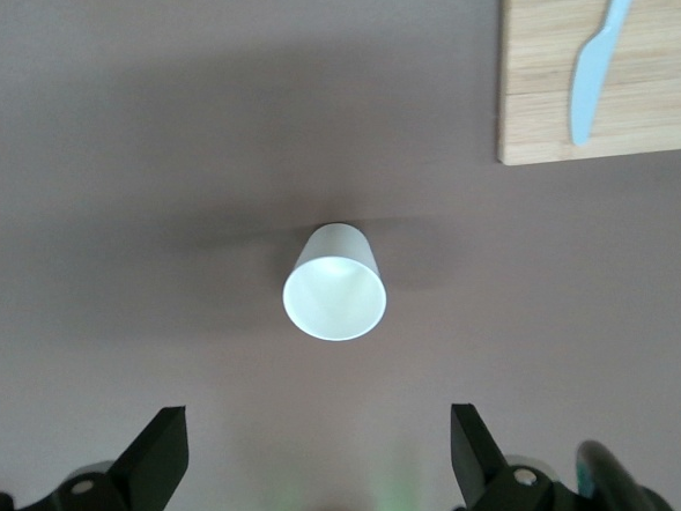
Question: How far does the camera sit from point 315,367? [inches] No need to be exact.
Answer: 19 inches

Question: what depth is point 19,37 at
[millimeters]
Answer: 330 millimeters

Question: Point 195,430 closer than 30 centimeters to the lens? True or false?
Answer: false

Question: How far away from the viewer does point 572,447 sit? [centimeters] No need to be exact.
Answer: 52 centimeters

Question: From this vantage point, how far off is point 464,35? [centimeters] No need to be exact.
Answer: 32 centimeters

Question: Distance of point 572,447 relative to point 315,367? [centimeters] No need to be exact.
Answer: 32 centimeters

